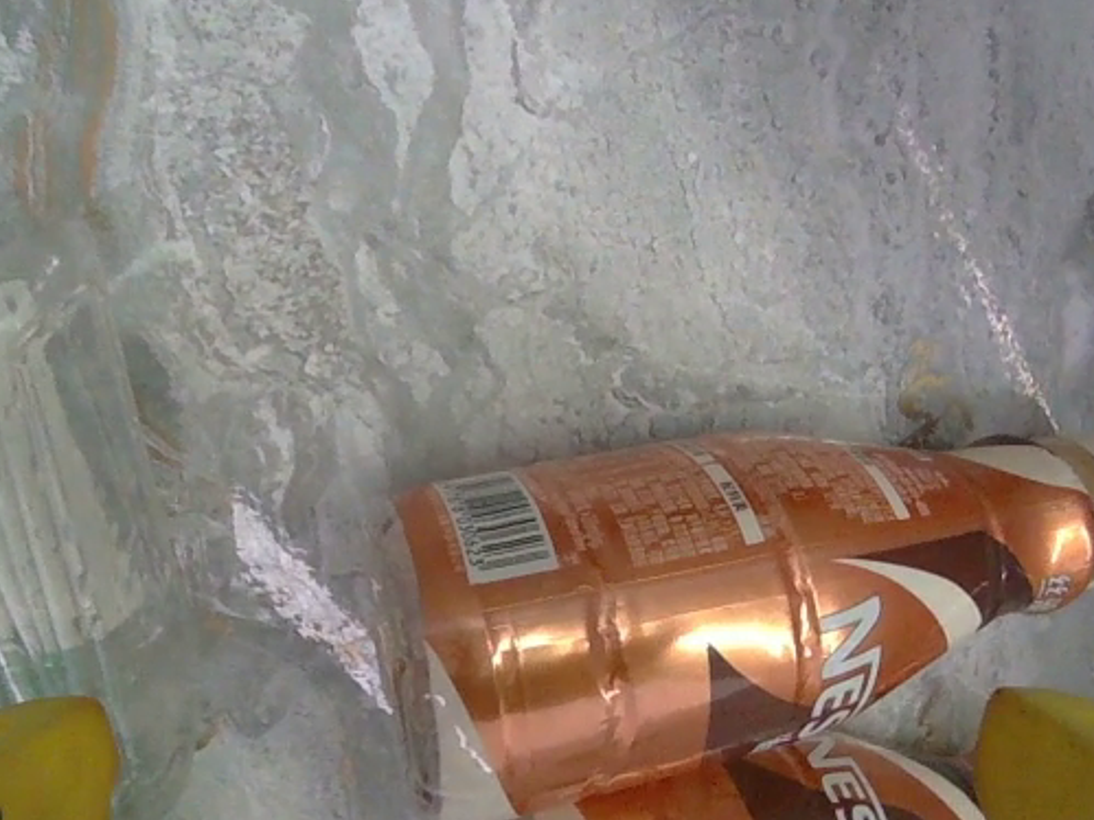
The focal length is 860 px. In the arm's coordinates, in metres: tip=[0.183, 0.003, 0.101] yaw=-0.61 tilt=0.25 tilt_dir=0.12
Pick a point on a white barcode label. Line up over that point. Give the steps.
White barcode label: at (505, 542)
Where the gripper would land: (494, 588)
Offset right in the image ≈ 0.002 m
Offset up in the image ≈ 0.004 m
Image right, in the arm's axes = (cos(yaw), sin(yaw)) = (cos(-0.61), sin(-0.61)) = (0.820, -0.573)
Image up, in the arm's axes = (-sin(yaw), cos(yaw)) = (0.573, 0.820)
Move = offset right × image right + offset up × image up = 0.002 × (0.820, -0.573) + 0.004 × (0.573, 0.820) = (0.004, 0.002) m
New position = tip + move = (0.183, 0.003) + (0.004, 0.002) = (0.187, 0.005) m
Length of the move = √(0.004² + 0.002²) = 0.004 m
Lined up already (within 0.02 m)? 0.004 < 0.02, so yes
